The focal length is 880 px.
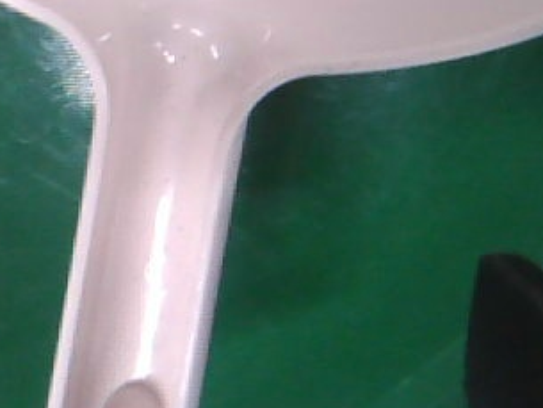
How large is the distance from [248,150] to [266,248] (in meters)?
0.031

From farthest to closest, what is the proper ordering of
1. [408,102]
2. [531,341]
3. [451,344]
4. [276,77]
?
[451,344] > [408,102] > [276,77] > [531,341]

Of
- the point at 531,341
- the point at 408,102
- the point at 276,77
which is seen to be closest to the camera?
the point at 531,341

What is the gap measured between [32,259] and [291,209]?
8.5cm

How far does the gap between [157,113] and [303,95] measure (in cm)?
7.8

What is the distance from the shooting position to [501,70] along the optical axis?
0.735 feet

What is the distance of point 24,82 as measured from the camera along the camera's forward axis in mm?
247

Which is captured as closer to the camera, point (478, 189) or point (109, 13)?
point (109, 13)

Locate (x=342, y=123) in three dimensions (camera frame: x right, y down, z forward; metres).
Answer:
(0.019, -0.022, 0.238)

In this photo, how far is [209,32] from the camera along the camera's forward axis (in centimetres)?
17.4

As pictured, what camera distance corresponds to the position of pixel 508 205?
237 mm

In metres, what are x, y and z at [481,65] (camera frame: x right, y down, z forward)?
(0.053, -0.035, 0.225)

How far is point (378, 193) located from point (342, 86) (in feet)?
0.109

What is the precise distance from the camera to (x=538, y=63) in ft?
0.722

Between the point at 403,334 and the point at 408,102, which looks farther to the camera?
the point at 403,334

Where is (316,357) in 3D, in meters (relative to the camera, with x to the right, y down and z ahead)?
(0.013, 0.045, 0.271)

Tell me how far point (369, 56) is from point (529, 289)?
0.063 metres

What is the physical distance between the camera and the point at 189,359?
18.5 centimetres

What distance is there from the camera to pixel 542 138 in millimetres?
227

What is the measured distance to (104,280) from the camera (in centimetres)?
17.6

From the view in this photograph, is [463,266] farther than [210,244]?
Yes

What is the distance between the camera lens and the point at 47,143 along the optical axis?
0.255 metres

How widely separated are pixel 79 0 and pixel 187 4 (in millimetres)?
23
